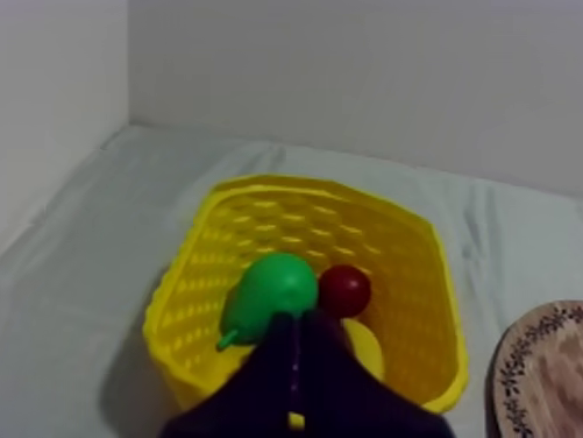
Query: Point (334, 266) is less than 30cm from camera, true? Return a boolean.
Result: False
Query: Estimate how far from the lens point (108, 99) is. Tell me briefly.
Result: Estimated at 64.8cm.
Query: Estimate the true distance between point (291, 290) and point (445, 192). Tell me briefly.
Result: Straight line: 35.7cm.
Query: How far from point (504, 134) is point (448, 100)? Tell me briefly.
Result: 10.4cm or so.
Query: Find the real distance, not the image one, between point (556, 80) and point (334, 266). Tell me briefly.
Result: Somewhere around 46.6cm.
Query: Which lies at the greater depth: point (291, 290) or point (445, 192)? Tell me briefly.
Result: Point (445, 192) is further away.
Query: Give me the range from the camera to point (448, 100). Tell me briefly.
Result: That's 62.1cm.
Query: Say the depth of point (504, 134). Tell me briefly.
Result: I'd say 62.6cm.
